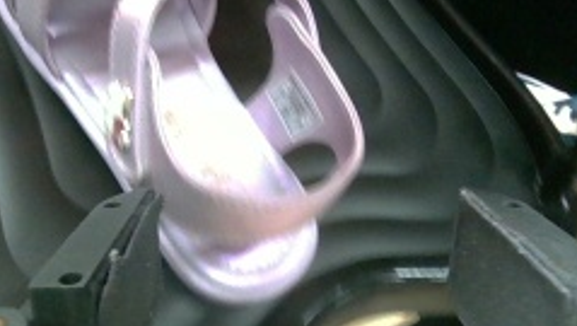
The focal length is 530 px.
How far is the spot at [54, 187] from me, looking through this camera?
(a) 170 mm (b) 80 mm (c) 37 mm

a

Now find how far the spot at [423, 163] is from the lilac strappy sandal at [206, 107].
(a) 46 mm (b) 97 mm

b

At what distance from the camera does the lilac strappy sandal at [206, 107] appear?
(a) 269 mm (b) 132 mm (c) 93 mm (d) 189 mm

d

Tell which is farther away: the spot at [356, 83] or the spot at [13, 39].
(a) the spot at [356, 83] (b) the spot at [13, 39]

a

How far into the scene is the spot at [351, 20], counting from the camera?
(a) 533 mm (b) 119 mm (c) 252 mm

c

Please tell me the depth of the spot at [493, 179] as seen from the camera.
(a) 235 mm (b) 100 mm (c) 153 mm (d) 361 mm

a

